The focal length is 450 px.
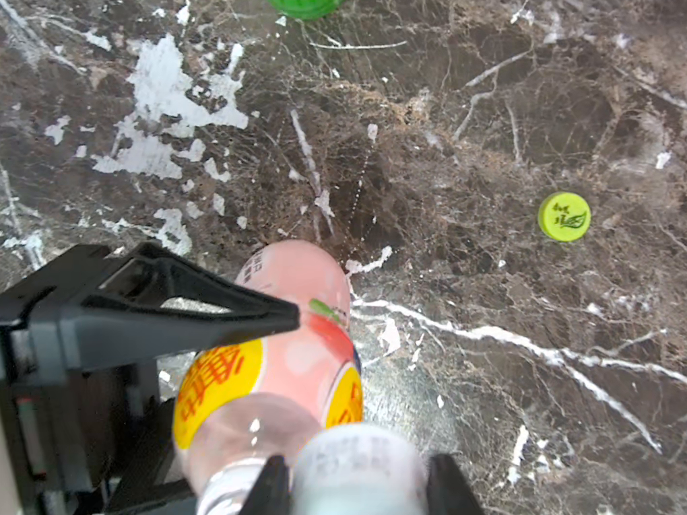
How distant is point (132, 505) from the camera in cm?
18.6

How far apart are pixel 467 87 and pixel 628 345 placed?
7.72 inches

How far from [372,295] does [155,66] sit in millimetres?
220

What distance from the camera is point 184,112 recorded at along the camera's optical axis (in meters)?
0.325

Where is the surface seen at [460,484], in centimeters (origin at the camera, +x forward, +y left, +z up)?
(8.6, -2.2, -3.9)

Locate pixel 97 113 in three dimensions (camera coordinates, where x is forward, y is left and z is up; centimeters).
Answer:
(33.4, 18.1, 10.1)

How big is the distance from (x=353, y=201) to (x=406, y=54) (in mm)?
101

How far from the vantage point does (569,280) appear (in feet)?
0.997

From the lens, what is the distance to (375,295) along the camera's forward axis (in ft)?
1.060

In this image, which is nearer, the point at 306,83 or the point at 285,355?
the point at 285,355

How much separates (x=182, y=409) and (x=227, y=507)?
4.8cm

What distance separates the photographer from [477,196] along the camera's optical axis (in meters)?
0.305

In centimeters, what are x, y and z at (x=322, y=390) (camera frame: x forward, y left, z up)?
(16.2, 0.7, -4.3)

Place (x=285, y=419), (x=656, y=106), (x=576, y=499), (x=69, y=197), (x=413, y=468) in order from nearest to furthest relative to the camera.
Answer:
(x=413, y=468) < (x=285, y=419) < (x=656, y=106) < (x=576, y=499) < (x=69, y=197)

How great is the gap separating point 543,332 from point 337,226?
0.518 feet

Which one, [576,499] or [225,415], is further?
[576,499]

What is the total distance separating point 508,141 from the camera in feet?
0.976

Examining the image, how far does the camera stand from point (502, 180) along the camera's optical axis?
30.1cm

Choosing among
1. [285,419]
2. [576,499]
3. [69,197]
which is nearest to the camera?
[285,419]

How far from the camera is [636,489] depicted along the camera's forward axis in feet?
1.035

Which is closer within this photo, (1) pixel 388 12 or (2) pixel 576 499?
(1) pixel 388 12

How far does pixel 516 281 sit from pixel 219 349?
8.47 inches

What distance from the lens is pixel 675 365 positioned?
302mm
